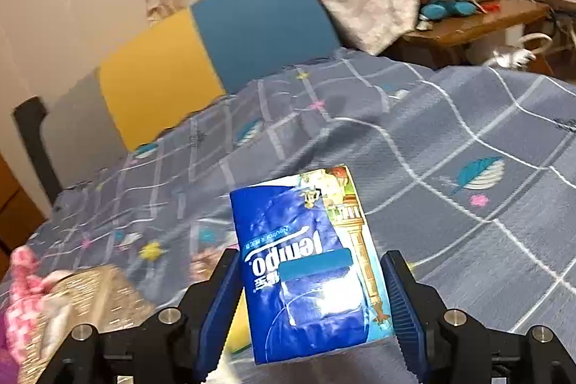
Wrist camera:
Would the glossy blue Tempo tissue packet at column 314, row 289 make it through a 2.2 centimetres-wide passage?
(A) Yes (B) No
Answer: (B) No
